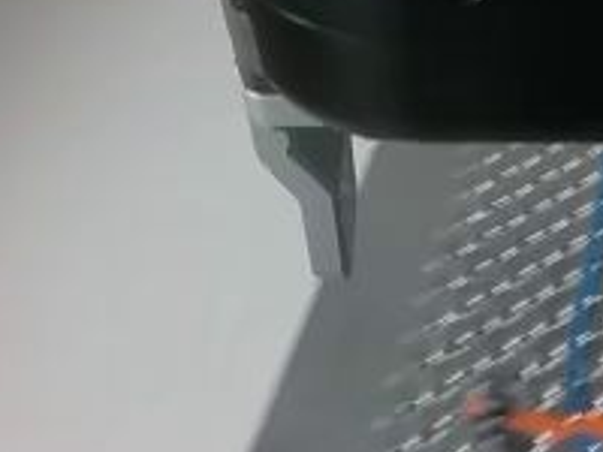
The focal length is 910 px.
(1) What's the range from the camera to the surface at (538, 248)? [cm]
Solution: approx. 40.6 cm
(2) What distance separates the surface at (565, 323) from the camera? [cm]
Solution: approx. 37.3 cm
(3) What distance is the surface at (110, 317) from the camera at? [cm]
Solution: approx. 138.5 cm
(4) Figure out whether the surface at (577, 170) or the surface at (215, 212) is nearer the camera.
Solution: the surface at (577, 170)
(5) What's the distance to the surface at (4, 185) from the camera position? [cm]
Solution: approx. 163.8 cm
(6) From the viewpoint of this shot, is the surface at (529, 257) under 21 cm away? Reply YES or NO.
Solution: NO
